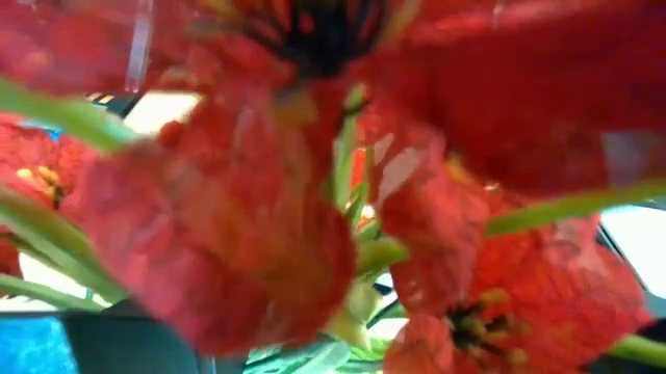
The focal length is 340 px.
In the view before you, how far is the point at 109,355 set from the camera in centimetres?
4.2

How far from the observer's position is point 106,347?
4.2 centimetres

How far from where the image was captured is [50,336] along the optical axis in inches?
1.41

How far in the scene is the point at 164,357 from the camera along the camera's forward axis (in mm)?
54

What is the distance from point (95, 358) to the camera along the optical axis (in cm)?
4.0

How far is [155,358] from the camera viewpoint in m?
0.051

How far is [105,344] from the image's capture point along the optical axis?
0.138 ft
